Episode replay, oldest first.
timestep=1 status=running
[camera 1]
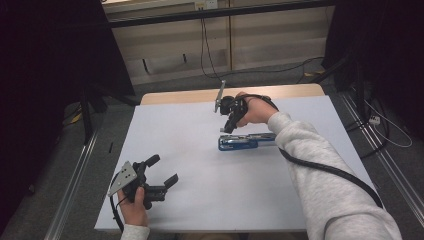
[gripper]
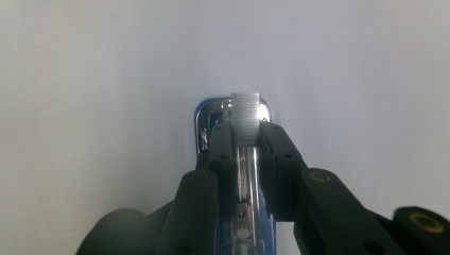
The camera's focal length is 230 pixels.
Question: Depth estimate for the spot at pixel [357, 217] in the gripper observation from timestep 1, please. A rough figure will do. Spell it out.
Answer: five centimetres

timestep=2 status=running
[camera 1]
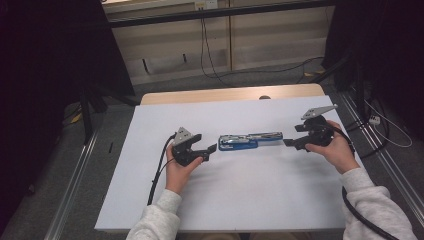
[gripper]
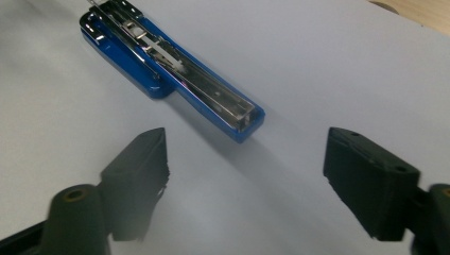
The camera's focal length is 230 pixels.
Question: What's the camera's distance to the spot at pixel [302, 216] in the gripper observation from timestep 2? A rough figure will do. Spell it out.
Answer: fourteen centimetres

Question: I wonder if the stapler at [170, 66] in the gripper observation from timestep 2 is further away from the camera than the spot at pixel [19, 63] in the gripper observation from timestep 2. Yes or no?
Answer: no

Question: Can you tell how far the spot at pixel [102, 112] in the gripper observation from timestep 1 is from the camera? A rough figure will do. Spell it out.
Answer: eighteen centimetres

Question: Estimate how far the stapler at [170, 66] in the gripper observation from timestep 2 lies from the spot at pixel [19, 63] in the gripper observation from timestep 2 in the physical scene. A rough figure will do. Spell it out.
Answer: seventeen centimetres

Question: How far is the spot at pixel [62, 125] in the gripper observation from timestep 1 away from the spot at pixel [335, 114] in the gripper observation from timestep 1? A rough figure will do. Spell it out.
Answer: twenty-one centimetres

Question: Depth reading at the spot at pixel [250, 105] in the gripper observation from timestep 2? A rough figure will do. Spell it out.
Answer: fourteen centimetres

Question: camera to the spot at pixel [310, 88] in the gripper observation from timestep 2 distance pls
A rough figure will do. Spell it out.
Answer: nineteen centimetres

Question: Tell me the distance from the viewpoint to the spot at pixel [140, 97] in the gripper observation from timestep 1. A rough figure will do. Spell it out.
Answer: eighteen centimetres

